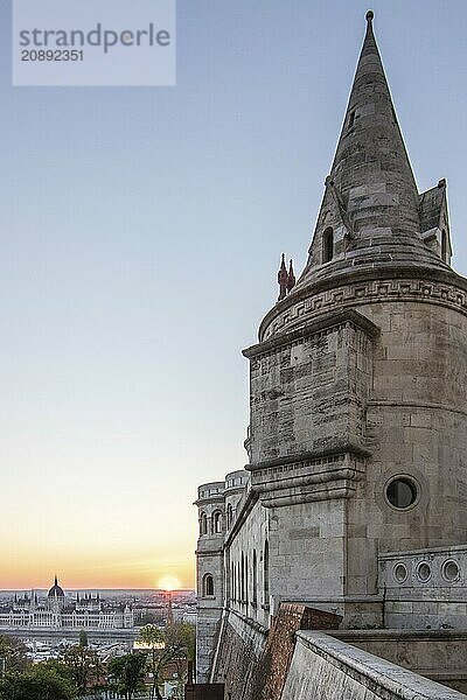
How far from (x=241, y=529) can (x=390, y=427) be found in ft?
48.1

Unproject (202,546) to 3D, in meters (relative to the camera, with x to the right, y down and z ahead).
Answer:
(-1.77, 11.25, 46.19)

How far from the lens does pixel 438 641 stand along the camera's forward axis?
999cm

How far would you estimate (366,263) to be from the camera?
15.4m

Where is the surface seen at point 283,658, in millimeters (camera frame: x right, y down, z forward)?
(697, 4337, 11344)

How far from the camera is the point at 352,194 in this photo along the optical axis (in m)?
17.0

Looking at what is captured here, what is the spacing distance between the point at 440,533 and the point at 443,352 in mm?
3222

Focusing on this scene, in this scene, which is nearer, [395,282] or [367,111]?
[395,282]

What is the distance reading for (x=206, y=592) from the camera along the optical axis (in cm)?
4481

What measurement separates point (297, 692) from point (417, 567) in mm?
3756

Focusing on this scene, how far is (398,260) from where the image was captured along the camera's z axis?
15.2 m

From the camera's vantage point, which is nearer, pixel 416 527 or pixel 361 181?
pixel 416 527

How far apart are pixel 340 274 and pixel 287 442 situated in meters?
3.35

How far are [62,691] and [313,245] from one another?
4398 centimetres

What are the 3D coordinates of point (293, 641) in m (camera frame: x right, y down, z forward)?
(0.84, 4.07, 11.28)

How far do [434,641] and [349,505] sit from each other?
12.4ft

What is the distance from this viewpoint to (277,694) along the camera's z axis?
10914 mm

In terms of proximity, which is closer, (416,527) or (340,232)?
(416,527)

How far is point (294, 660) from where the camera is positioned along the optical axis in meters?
10.6

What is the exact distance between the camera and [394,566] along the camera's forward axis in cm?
1302

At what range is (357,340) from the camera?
46.6 ft
